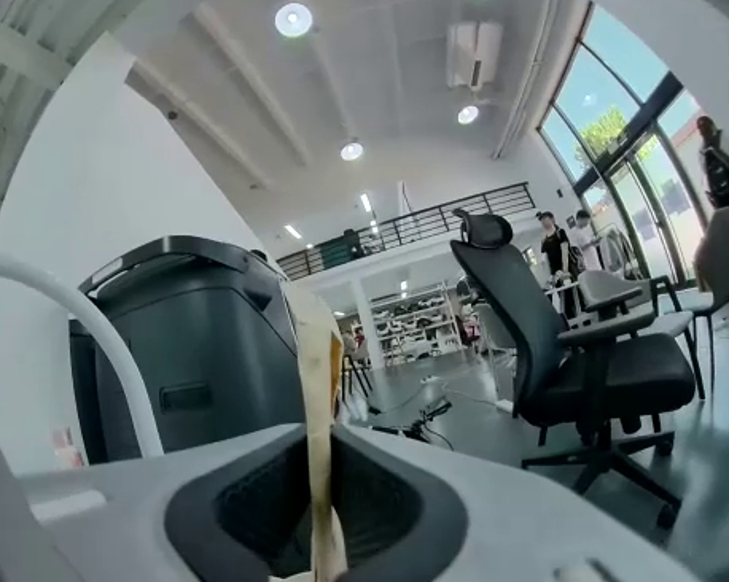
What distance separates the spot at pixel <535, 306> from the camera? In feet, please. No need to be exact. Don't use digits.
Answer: three feet
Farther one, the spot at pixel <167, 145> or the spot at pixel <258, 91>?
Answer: the spot at pixel <258, 91>
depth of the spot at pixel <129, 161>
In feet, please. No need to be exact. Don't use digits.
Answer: four feet
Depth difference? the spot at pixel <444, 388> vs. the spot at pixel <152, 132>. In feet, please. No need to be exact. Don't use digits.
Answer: four feet
